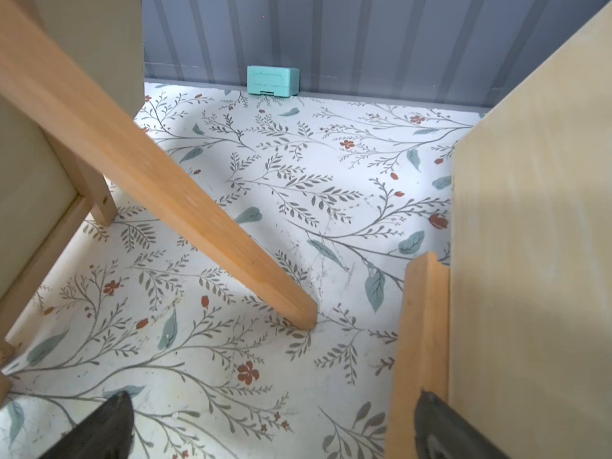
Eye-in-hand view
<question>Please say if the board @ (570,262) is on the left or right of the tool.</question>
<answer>right</answer>
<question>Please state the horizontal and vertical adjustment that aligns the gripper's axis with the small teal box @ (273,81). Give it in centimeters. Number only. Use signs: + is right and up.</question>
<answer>(-0.8, +10.3)</answer>
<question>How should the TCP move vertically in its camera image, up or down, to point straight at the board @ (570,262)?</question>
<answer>up</answer>
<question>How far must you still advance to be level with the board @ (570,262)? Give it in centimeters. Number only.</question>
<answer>3.3</answer>
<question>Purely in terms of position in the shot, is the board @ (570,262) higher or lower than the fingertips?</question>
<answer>higher</answer>
